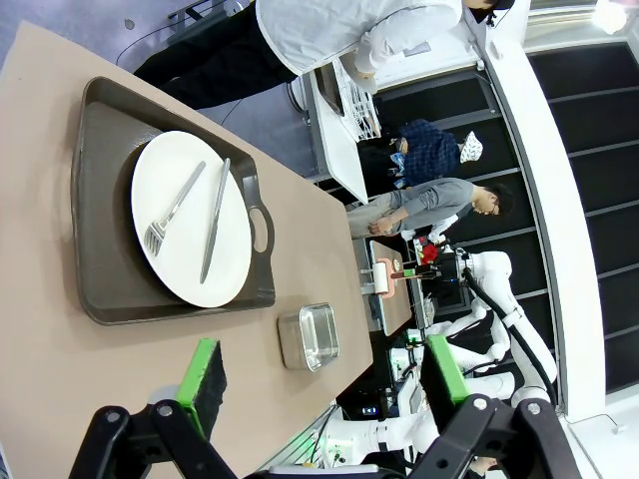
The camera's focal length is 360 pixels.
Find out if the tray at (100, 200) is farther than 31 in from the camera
No
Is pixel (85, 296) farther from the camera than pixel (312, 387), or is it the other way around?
Pixel (312, 387)
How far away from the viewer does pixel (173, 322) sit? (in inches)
16.9 in
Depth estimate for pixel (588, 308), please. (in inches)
135.5 in
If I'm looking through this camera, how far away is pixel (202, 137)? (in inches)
21.2 in
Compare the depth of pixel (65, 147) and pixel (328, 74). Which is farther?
Pixel (328, 74)
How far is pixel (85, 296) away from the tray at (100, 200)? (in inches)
4.5 in
